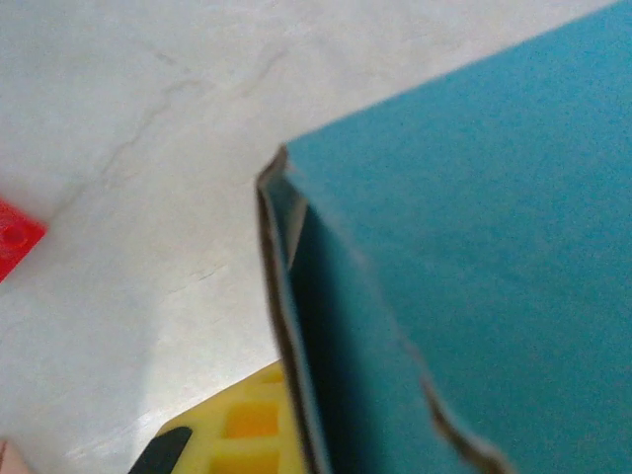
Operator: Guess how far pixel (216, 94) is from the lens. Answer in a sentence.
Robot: By my estimate, pixel (216, 94) is 0.209 m from the camera.
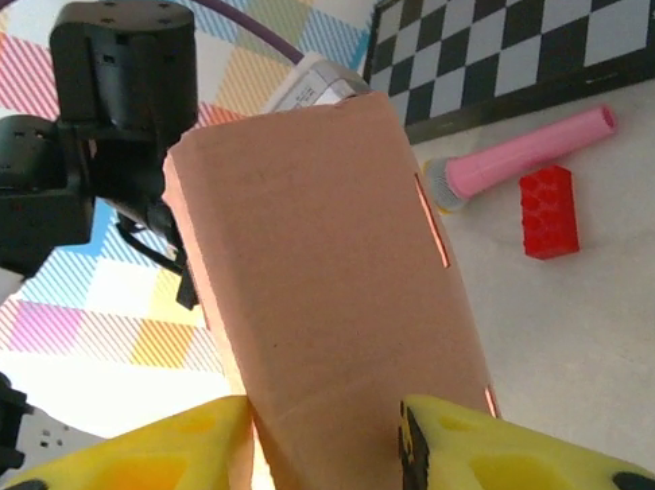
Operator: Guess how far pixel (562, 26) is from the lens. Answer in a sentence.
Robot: By my estimate, pixel (562, 26) is 0.377 m from the camera.
